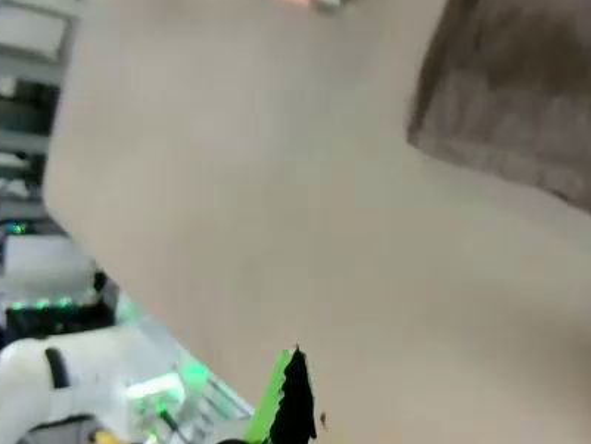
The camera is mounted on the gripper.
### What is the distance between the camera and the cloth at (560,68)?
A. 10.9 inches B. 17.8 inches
A

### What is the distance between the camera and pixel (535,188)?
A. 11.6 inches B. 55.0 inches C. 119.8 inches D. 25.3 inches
A

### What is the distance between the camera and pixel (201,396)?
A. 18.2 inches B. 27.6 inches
B

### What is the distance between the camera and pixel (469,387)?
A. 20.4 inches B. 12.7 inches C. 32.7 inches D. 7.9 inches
B

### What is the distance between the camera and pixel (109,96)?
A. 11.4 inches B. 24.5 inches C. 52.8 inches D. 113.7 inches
B

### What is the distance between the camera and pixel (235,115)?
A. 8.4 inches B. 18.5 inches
B

